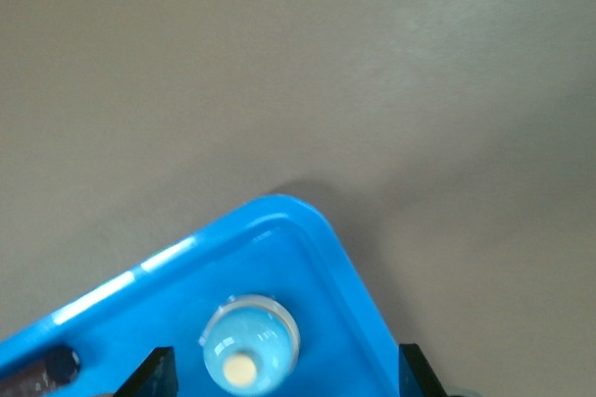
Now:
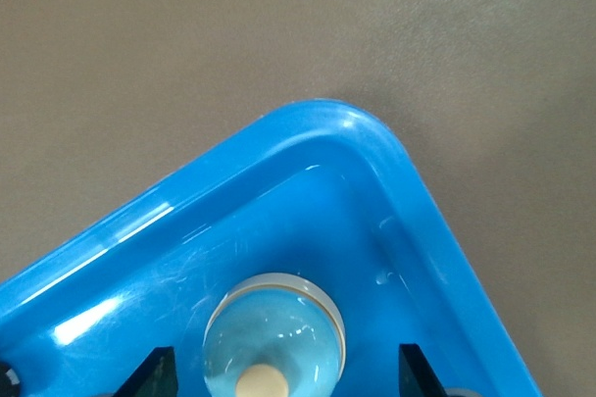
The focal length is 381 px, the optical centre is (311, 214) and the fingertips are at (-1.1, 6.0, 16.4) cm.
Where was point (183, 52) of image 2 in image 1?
[198, 149]
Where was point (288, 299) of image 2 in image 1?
[261, 314]
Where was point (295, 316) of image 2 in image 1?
[264, 325]
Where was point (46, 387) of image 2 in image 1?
[98, 365]
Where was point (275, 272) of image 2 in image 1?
[255, 294]
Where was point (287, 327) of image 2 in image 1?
[259, 332]
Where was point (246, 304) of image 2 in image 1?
[234, 316]
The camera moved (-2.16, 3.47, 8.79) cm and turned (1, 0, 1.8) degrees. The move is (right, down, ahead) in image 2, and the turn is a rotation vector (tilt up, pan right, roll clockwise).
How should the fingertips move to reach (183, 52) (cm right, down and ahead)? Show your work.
Match in image 1: (198, 149)
Lens distortion: small
Corrected for the turn = (198, 149) rotated by (-1, 0, -1.8) degrees = (196, 159)
Disparity in y = 159 − 52 = 107 px
Pixels from centre = 159 − 214 = -55 px
Depth = (focal length × move down − pixels from centre × move ahead) ÷ disparity = (381 × 3.47 − (-55) × 8.79) ÷ 107 = (1322.07 − (-483.45)) ÷ 107 = 1805.52 ÷ 107 = 16.9 cm
Right of the camera = (x − centre x) × depth ÷ focal length = (183 − 311) × 16.9 ÷ 381 = -5.7 cm
Down from the camera = (y − centre y) × depth ÷ focal length = (52 − 214) × 16.9 ÷ 381 = -7.2 cm
Offset = (right, down, depth) − fingertips = (-5.7, -7.2, 16.9) − (-1.1, 6.0, 16.4) = (-4.6, -13.2, 0.5) cm
Is that point where the fingertips would close? no
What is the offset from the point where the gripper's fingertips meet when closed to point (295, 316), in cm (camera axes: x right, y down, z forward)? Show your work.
Match in image 1: (264, 325)
Lens distortion: small
Corrected for the turn = (264, 325) rotated by (-1, 0, -1.8) degrees = (267, 334)
Disparity in x = 267 − 295 = -28 px
Pixels from centre = 267 − 311 = -44 px
Depth = (focal length × move right − pixels from centre × move ahead) ÷ disparity = (381 × (-2.16) − (-44) × 8.79) ÷ (-28) = (-822.96 − (-386.76)) ÷ (-28) = -436.2 ÷ (-28) = 15.6 cm
Right of the camera = (x − centre x) × depth ÷ focal length = (295 − 311) × 15.6 ÷ 381 = -0.7 cm
Down from the camera = (y − centre y) × depth ÷ focal length = (316 − 214) × 15.6 ÷ 381 = 4.2 cm
Offset = (right, down, depth) − fingertips = (-0.7, 4.2, 15.6) − (-1.1, 6.0, 16.4) = (0.4, -1.8, -0.8) cm
Is that point where the fingertips would close? no
